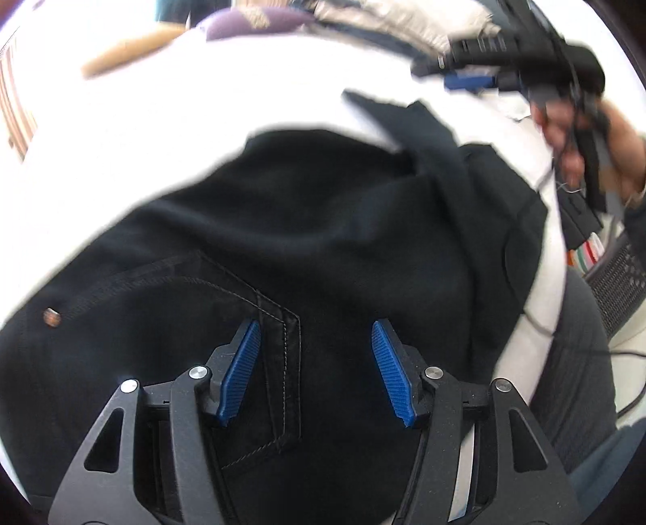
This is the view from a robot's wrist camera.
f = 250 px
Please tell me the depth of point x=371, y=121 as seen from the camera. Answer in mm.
It's roughly 300 mm from the lens.
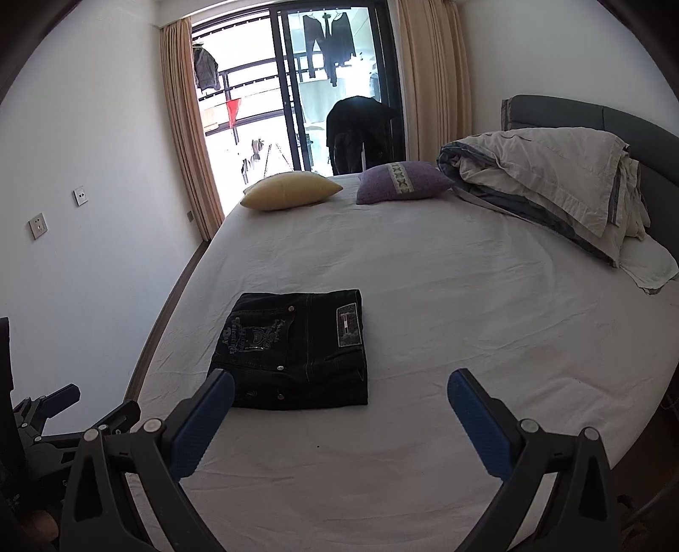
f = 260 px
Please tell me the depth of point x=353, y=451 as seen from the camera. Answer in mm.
It's roughly 263 mm from the lens.
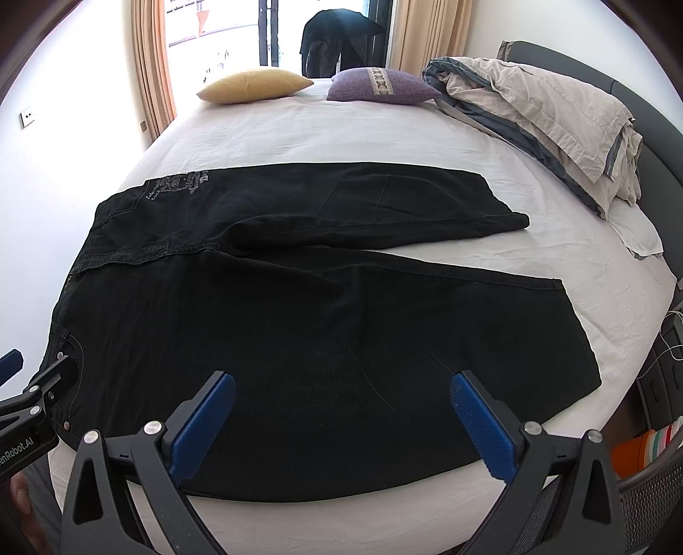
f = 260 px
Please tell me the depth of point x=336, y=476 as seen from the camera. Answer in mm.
It's roughly 160 mm from the lens.
